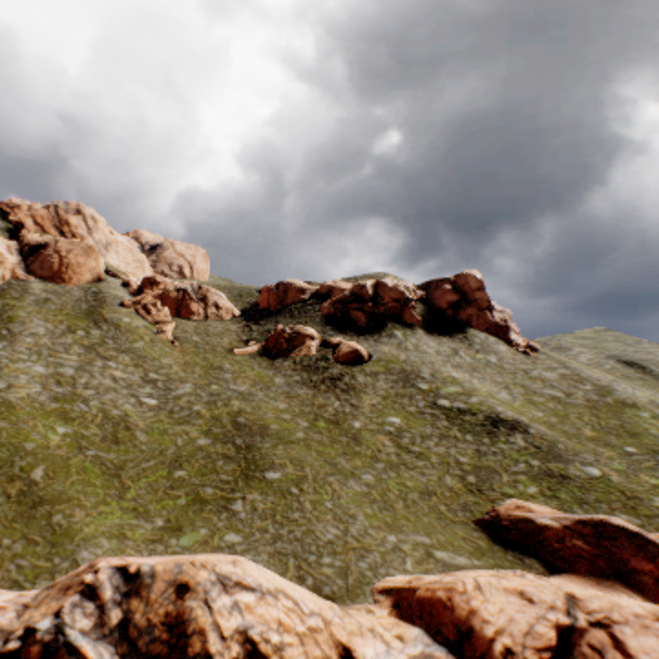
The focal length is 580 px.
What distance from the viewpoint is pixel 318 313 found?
6929 centimetres

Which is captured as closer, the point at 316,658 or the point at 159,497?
the point at 316,658

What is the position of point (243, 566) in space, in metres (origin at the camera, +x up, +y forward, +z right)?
(-9.44, 22.58, -3.46)

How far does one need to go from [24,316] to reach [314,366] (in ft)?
97.6

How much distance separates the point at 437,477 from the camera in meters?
42.8

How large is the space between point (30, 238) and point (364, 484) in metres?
55.3

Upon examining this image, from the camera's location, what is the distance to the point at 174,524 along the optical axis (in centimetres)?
3258

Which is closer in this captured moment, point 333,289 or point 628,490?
point 628,490

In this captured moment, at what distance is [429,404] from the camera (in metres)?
53.0

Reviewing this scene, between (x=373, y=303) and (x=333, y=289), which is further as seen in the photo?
(x=333, y=289)

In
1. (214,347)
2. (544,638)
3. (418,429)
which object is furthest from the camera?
(214,347)

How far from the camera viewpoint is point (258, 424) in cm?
4626

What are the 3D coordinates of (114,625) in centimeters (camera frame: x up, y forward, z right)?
(-1016, 1886, -739)

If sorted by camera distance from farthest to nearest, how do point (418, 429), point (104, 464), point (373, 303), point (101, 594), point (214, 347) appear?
point (373, 303)
point (214, 347)
point (418, 429)
point (104, 464)
point (101, 594)

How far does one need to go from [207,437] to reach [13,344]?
2150cm

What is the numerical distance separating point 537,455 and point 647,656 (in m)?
21.0

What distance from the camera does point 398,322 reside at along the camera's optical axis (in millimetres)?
67178

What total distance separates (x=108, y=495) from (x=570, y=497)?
100ft

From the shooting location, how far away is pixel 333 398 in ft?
173

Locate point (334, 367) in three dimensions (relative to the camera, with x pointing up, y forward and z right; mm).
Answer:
(-3862, 57347, 242)

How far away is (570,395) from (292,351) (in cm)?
2718

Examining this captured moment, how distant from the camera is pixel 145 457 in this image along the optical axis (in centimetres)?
3933

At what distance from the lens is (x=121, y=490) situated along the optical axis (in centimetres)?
3492
